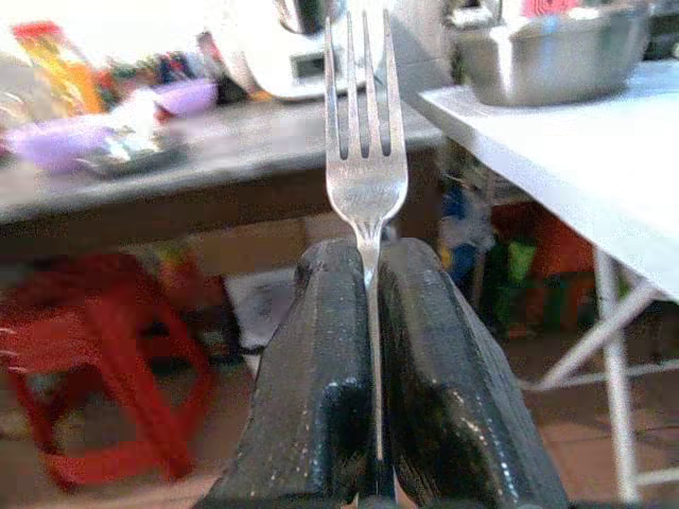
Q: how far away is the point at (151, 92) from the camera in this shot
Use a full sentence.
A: Along the camera's viewing axis, the point at (151, 92) is 1037 millimetres out.
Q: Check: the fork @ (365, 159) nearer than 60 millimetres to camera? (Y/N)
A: N
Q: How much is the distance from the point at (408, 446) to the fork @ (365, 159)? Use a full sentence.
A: A string stretched from the point at (408, 446) to the fork @ (365, 159) would measure 82 millimetres.
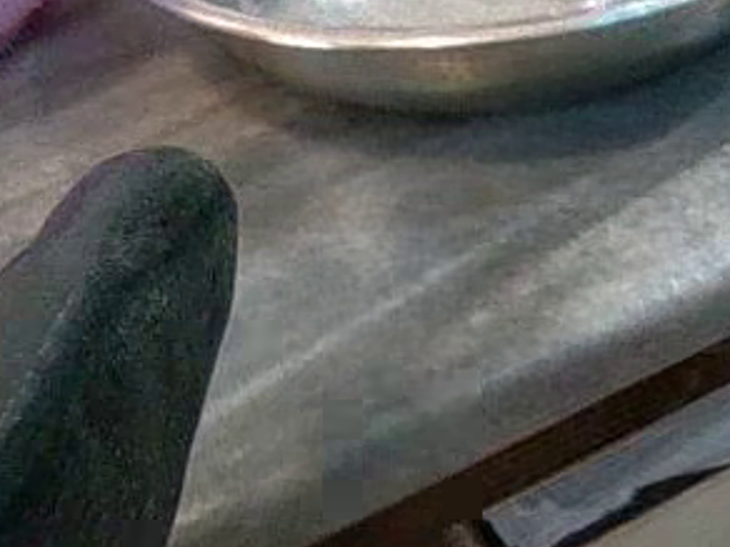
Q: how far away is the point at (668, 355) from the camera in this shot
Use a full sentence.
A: Along the camera's viewing axis, the point at (668, 355) is 152 millimetres out.
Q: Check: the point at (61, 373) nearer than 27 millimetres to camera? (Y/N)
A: N
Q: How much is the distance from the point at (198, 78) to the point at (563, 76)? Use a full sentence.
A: A string stretched from the point at (198, 78) to the point at (563, 76) would measure 77 millimetres.
